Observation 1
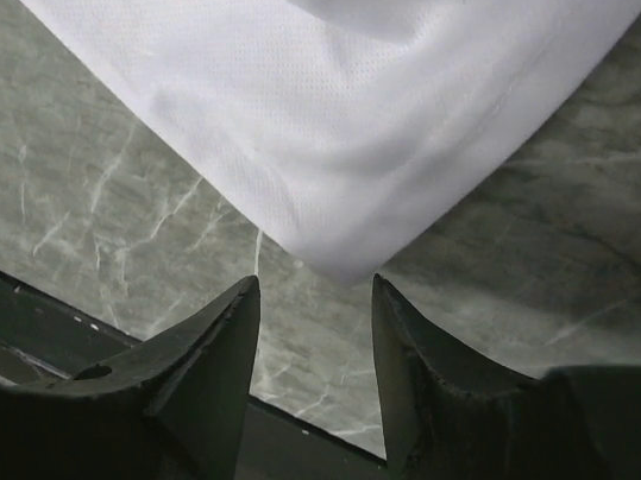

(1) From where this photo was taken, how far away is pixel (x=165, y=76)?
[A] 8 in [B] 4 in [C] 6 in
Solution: C
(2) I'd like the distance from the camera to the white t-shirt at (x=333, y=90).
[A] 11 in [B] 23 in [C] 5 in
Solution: C
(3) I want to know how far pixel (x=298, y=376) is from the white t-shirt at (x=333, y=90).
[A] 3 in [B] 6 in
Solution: B
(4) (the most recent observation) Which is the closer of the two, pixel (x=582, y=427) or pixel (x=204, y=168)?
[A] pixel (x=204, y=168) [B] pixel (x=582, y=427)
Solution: B
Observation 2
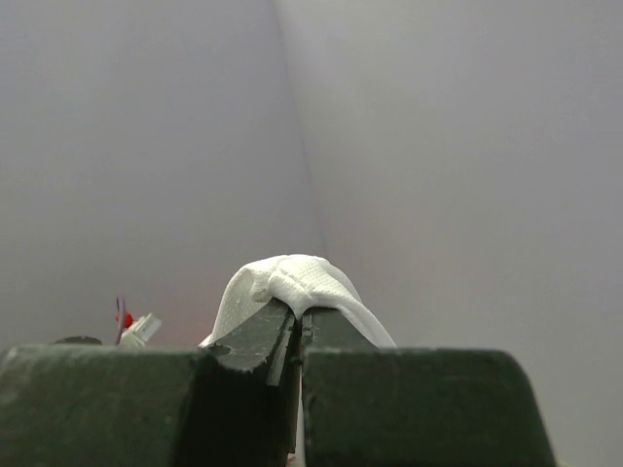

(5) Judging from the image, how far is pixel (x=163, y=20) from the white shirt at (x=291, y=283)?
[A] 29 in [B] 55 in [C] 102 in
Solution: A
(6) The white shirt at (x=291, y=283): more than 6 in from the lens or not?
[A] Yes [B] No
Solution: B
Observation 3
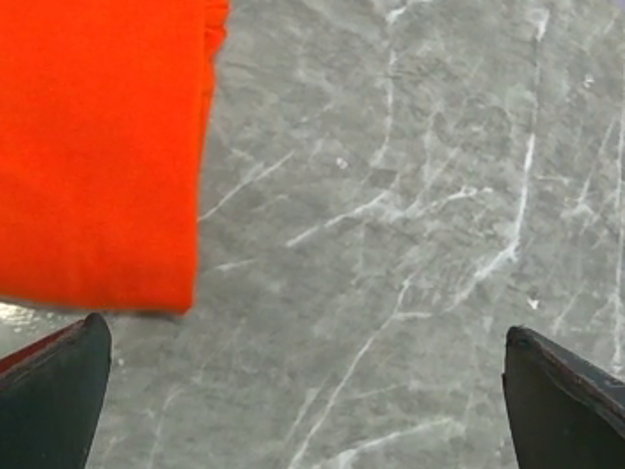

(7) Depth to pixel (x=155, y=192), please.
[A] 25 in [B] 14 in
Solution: B
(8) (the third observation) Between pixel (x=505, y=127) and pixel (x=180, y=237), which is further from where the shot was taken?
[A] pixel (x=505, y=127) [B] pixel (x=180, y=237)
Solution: A
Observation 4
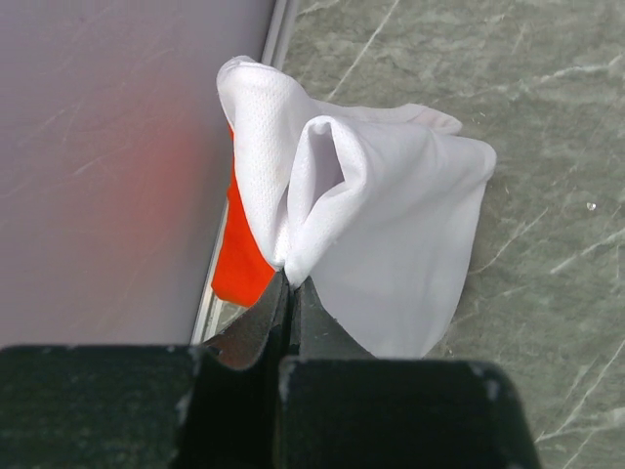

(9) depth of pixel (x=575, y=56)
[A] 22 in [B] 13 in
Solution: B
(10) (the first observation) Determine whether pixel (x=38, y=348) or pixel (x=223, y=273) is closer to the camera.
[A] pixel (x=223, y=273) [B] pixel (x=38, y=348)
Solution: A
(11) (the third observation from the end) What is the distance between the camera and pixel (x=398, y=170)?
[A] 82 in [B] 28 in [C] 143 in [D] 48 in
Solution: B
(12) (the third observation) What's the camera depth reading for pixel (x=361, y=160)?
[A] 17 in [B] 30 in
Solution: A
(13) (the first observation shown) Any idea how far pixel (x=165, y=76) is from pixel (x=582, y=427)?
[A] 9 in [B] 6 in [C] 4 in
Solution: B
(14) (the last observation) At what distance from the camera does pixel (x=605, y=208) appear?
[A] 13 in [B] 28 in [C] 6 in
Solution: A
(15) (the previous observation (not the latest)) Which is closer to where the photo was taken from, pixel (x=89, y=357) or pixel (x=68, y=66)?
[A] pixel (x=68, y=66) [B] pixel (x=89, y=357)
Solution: B
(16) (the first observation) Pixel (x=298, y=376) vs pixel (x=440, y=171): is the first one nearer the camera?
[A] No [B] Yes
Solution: A
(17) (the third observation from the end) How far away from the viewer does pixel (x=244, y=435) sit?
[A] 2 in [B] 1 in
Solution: A
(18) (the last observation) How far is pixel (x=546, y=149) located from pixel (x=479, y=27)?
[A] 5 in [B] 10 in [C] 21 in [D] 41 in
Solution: A
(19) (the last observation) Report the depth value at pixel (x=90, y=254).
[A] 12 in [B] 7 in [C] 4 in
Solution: A
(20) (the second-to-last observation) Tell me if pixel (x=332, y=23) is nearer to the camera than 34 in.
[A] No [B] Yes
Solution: B
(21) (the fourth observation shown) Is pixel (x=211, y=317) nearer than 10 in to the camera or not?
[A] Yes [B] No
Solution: B
